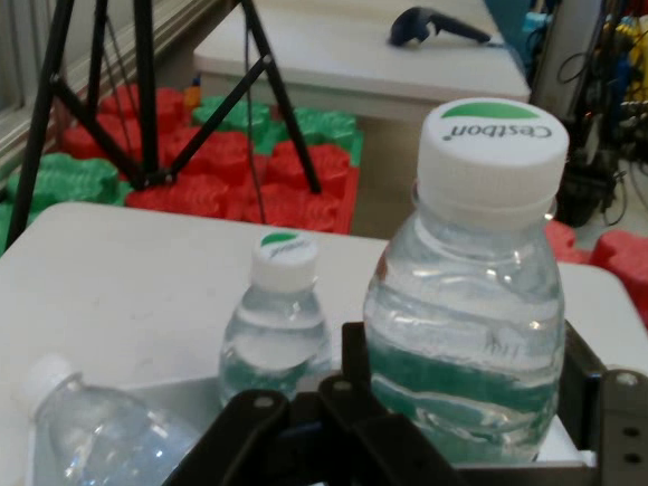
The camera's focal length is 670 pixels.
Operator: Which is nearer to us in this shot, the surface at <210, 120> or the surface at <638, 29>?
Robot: surface at <210, 120>
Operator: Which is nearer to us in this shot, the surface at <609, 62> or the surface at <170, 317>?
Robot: surface at <170, 317>
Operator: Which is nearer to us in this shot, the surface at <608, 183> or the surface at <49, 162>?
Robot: surface at <49, 162>
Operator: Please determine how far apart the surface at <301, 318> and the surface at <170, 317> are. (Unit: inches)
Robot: 10.6
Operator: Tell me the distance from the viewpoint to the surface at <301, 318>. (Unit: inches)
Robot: 13.1
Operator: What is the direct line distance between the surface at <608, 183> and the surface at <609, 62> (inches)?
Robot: 13.5
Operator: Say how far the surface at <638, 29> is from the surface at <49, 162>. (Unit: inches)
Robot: 82.0
